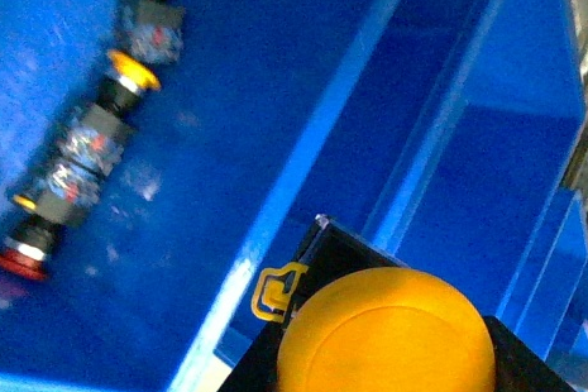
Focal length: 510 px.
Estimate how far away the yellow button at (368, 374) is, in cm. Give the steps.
Physical span ≈ 3.6 cm
Edges: (280, 374), (493, 374)
Span in the image = 493 − 280 = 213 px
Depth = focal length × physical span ÷ span in the image = 510 × 3.6 ÷ 213 = 8.6 cm
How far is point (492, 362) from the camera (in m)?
0.084
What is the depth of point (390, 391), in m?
0.080
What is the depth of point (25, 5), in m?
0.304
